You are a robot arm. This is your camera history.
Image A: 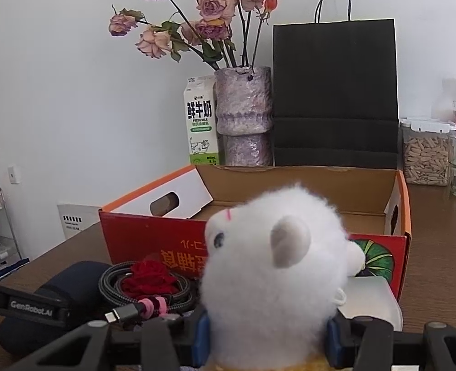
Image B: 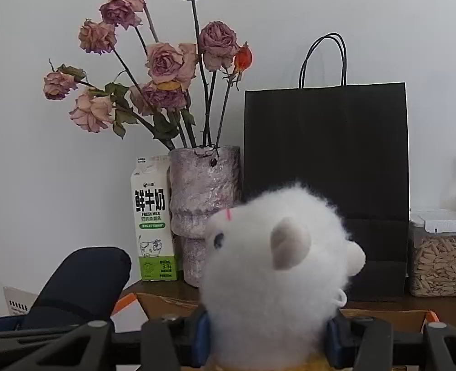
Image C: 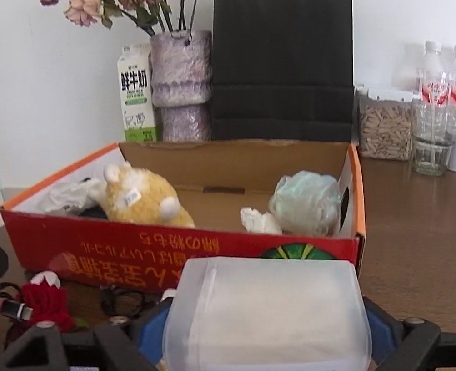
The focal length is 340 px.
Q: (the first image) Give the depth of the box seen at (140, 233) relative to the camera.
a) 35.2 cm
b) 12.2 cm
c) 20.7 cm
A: a) 35.2 cm
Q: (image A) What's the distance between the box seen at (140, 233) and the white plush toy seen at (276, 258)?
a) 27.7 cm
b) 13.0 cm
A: a) 27.7 cm
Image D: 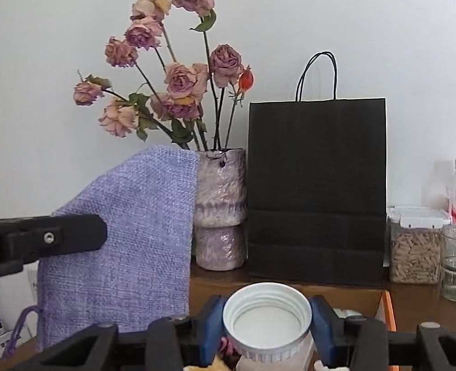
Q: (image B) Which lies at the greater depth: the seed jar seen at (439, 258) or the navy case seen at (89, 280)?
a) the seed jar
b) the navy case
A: a) the seed jar
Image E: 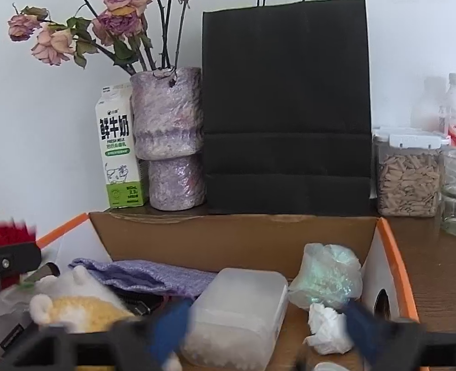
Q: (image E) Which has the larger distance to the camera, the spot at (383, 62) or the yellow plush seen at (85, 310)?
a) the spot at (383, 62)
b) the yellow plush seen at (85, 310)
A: a) the spot at (383, 62)
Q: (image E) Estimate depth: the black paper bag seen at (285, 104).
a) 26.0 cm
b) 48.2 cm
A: b) 48.2 cm
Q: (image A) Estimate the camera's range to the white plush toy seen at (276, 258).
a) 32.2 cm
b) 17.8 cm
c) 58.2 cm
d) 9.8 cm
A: d) 9.8 cm
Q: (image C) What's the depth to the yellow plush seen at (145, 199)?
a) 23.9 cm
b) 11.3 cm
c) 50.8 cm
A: a) 23.9 cm
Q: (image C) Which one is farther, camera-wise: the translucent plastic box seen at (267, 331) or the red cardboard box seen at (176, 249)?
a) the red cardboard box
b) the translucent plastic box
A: a) the red cardboard box
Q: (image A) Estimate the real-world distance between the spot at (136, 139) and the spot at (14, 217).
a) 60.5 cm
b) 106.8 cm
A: b) 106.8 cm
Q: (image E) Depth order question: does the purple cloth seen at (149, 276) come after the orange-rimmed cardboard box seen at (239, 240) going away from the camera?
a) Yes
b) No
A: b) No
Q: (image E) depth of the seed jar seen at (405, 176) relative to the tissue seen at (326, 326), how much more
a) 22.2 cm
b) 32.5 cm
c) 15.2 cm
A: a) 22.2 cm
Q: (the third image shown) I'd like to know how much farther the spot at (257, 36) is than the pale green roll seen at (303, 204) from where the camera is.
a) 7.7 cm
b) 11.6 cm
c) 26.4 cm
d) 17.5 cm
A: c) 26.4 cm
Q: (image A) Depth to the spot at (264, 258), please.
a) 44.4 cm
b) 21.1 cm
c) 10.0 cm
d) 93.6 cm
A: c) 10.0 cm
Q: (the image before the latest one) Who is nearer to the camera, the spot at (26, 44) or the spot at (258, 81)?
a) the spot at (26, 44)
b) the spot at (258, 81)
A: b) the spot at (258, 81)
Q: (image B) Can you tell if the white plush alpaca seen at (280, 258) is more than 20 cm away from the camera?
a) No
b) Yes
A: a) No
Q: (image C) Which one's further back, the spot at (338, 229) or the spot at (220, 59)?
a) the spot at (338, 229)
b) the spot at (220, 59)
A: b) the spot at (220, 59)
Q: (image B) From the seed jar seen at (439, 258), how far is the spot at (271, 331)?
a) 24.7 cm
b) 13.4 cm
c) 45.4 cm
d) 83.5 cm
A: c) 45.4 cm
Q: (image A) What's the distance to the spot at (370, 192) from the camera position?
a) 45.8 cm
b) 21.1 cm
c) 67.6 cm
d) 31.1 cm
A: a) 45.8 cm
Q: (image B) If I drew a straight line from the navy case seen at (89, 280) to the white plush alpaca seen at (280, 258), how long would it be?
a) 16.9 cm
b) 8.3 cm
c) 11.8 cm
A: a) 16.9 cm
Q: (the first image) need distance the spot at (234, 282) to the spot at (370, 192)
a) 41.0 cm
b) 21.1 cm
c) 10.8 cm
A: a) 41.0 cm
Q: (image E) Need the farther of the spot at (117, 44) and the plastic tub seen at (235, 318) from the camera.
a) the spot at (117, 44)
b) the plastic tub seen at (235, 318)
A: a) the spot at (117, 44)
